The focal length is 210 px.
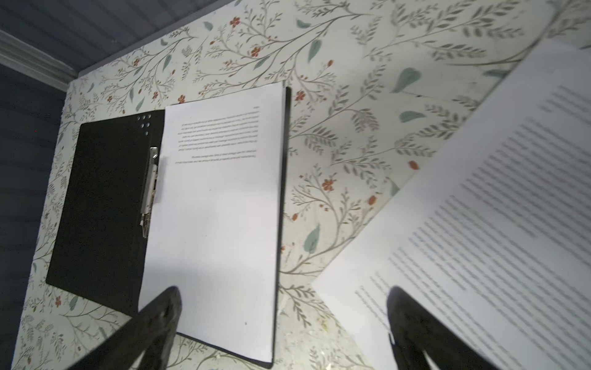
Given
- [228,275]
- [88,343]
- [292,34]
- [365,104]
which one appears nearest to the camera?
[365,104]

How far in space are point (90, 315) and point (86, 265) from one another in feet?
0.25

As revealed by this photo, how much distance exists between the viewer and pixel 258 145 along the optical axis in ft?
0.89

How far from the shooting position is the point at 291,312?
0.730 feet

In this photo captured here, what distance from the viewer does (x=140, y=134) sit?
1.212ft

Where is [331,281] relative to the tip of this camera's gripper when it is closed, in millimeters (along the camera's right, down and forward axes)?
(48, 47, 118)

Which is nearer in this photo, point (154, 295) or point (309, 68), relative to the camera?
point (309, 68)

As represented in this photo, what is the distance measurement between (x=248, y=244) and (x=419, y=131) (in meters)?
0.22

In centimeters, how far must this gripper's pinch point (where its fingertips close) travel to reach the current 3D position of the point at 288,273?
14.4

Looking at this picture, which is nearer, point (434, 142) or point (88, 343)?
point (434, 142)

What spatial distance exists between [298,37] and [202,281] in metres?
0.33

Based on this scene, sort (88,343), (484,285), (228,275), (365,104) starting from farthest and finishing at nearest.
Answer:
(88,343), (228,275), (365,104), (484,285)

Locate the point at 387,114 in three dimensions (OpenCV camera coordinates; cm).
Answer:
(10.9, -6.5, 22.0)

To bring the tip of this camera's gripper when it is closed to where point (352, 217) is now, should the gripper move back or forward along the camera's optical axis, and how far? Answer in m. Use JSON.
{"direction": "forward", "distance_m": 0.122}

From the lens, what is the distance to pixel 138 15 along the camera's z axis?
16.33 inches

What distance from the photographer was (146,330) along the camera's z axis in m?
0.07

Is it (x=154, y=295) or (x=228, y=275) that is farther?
(x=154, y=295)

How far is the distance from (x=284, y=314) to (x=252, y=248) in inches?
2.94

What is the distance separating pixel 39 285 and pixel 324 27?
0.68 metres

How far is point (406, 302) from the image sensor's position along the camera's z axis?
8.4cm

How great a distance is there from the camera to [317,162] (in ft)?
0.79

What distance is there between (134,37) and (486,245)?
0.68m

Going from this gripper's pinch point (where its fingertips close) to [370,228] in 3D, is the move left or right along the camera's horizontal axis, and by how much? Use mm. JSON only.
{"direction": "right", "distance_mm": 87}

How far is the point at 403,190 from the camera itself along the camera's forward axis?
202 mm

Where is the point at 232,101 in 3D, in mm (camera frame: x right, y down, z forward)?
(-76, -108, 302)

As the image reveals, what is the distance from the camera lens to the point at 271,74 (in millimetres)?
288

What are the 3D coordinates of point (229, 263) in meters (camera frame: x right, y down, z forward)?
(-0.069, 0.096, 0.256)
